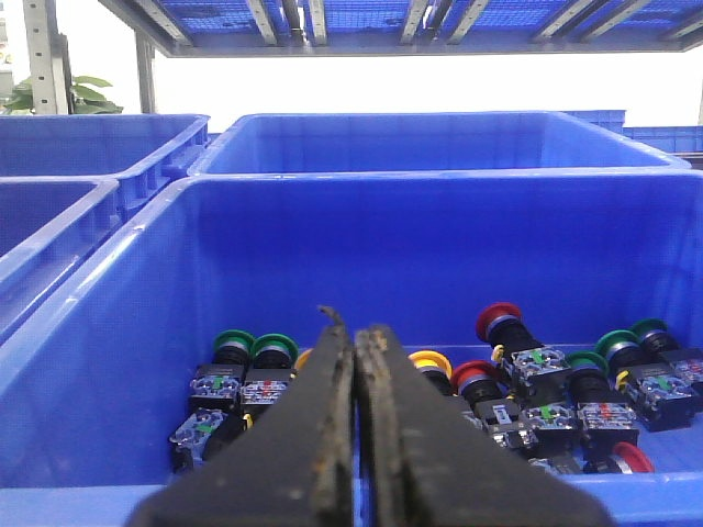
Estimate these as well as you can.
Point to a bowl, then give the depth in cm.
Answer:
Not found.
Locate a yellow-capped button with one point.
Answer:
431,363
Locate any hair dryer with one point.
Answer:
Not visible.
